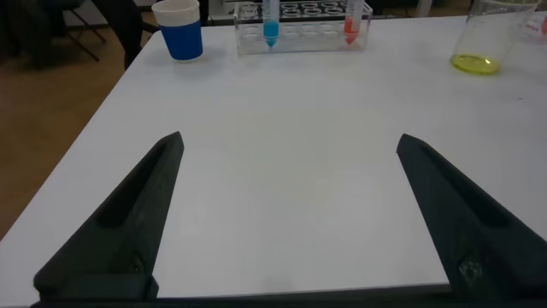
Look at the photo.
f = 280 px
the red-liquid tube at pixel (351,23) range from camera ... 49.0 cm
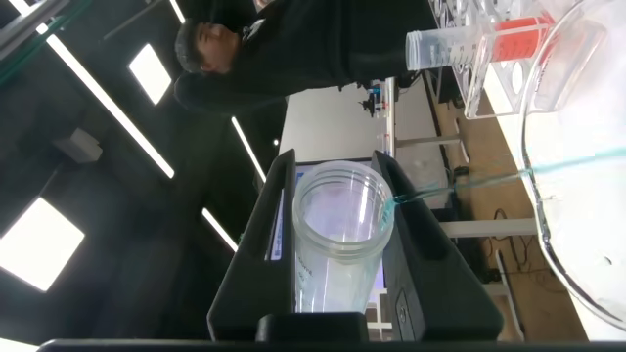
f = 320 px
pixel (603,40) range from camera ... 21.1 cm
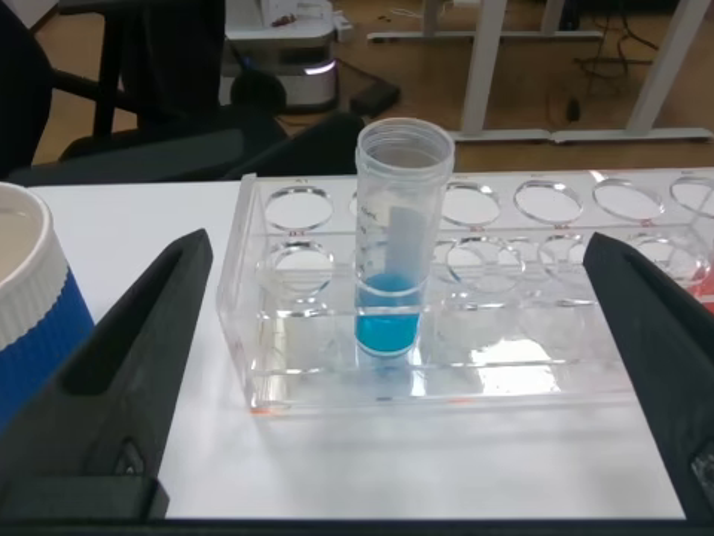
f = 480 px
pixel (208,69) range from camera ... 125.0 cm
